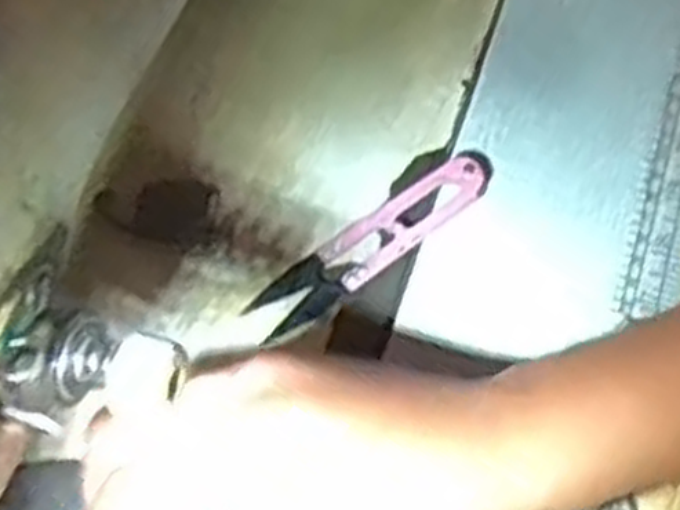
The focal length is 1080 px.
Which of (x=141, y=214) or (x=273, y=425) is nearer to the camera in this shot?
(x=273, y=425)

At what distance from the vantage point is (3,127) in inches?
9.26

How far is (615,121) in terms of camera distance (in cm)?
43.4

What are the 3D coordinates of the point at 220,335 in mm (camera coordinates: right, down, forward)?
(-43, 30, 410)

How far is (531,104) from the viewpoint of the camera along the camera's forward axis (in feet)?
1.450

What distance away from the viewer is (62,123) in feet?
0.839

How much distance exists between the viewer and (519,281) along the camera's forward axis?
1.331ft

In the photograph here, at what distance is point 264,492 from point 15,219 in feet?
0.419

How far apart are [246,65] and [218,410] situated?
19.0 centimetres

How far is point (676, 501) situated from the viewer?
357mm

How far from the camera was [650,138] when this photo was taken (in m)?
0.429

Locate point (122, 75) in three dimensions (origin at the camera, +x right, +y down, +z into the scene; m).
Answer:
(-0.050, -0.042, 0.272)

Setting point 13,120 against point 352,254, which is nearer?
point 13,120

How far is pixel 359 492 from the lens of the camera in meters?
0.335

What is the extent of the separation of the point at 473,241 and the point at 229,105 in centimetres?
12.0

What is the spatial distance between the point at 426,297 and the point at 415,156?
0.214 feet

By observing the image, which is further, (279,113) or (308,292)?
(279,113)

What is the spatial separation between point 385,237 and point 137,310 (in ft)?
0.310

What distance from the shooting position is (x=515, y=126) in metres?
0.437

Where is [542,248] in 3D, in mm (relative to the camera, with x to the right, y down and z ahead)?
(78, -3, 412)

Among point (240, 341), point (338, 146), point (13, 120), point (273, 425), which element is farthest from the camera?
point (338, 146)

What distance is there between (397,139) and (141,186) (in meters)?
0.101

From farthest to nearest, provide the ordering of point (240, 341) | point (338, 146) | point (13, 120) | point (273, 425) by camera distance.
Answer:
point (338, 146) → point (240, 341) → point (273, 425) → point (13, 120)
